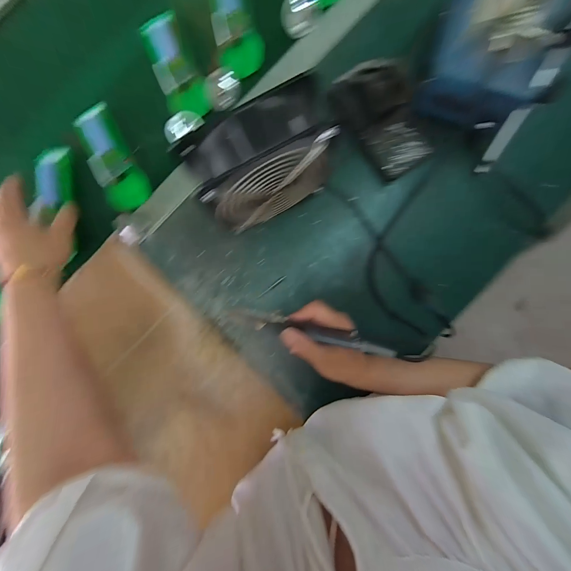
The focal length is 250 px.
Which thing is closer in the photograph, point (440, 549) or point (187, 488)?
point (440, 549)

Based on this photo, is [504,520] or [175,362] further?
[175,362]

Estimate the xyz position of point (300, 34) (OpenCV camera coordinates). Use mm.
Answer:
(23, -368, 370)

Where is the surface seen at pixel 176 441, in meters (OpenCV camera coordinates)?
(-0.148, 0.211, 0.341)

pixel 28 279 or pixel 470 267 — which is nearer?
pixel 28 279

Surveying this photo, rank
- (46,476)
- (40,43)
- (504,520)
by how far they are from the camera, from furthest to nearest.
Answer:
1. (40,43)
2. (46,476)
3. (504,520)

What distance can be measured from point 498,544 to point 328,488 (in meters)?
0.114

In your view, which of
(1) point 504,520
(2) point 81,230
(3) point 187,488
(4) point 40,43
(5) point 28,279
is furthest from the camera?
(4) point 40,43

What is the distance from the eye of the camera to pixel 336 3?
14.10 inches

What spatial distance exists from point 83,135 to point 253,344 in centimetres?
38.2

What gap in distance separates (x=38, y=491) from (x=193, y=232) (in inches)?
11.77

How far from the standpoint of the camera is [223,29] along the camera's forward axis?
1.124 feet

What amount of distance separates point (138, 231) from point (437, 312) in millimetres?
437

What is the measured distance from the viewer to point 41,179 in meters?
0.369

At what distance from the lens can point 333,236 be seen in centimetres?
35.9

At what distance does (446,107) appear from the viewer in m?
0.324

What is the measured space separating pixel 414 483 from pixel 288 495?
11.0cm

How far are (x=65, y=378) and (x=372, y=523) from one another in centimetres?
30.9

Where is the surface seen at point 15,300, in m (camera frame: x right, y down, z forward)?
(-0.270, 0.015, 0.253)

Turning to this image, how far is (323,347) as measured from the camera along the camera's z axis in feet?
0.934

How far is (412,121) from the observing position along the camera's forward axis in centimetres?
34.8

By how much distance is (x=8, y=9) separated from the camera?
0.425m

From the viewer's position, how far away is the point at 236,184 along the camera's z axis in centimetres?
23.8
